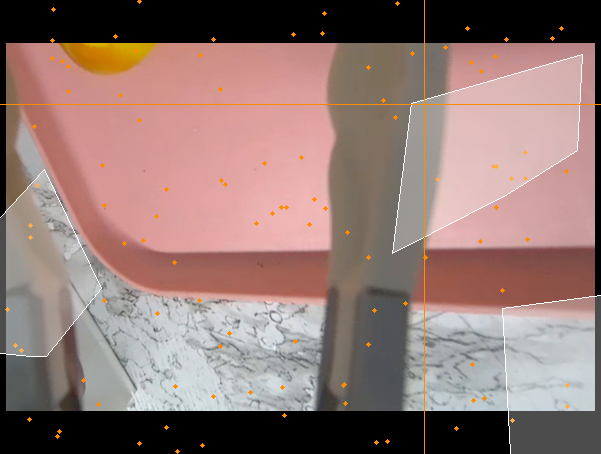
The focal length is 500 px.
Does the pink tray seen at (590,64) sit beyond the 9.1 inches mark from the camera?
No.
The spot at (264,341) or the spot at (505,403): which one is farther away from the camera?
The spot at (264,341).
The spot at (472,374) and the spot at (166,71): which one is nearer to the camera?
The spot at (166,71).
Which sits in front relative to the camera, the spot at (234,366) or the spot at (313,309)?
The spot at (313,309).
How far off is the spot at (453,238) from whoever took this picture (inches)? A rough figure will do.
About 6 inches.
